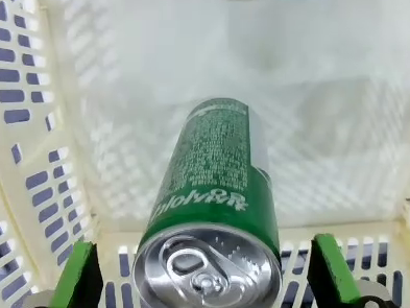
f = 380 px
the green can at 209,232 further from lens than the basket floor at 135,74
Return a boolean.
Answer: False
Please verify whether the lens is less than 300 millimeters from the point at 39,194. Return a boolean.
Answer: True
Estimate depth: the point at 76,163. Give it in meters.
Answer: 0.252 meters
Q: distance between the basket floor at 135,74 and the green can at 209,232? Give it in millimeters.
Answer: 140 millimeters
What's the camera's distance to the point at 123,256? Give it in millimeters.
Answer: 272 millimeters
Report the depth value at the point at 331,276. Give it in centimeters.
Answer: 11.1 centimeters
